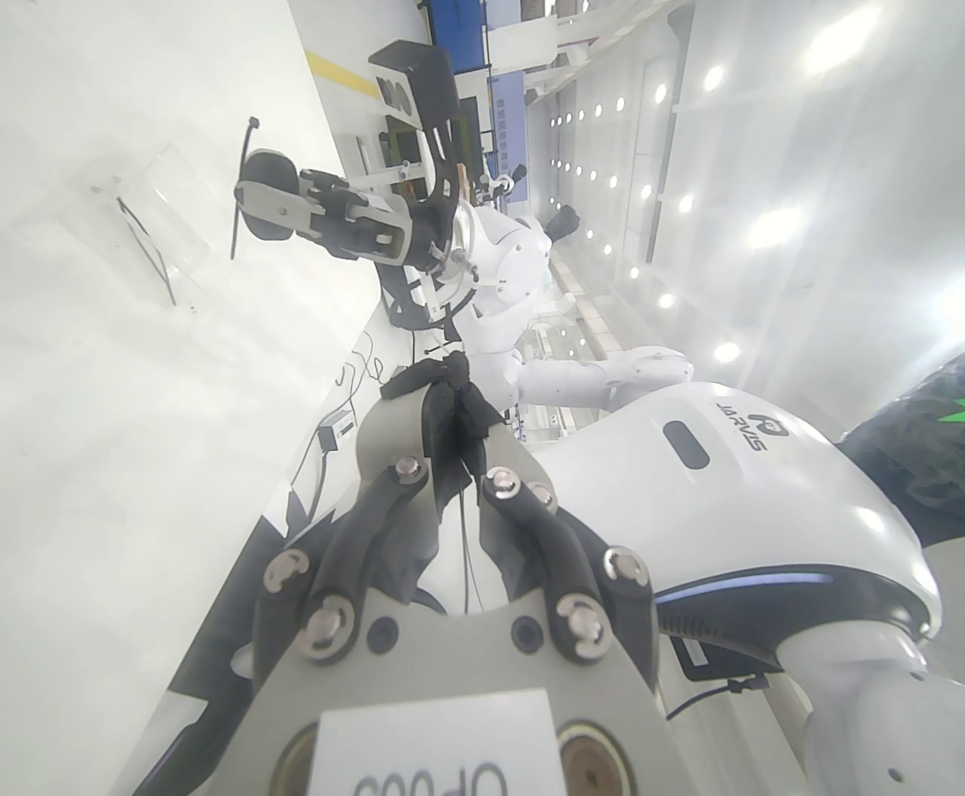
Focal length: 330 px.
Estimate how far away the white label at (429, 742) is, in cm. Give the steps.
Actual size ~ 3.3 cm
Edge pixels: (317, 742), (556, 742)
Size in the image = 556 - 317 = 239 px
Distance from the camera = focal length * actual size / size in the image = 330 * 3.3 / 239 = 4.6 cm
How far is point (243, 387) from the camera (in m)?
0.378
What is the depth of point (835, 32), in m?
2.705
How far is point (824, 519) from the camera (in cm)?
28.9
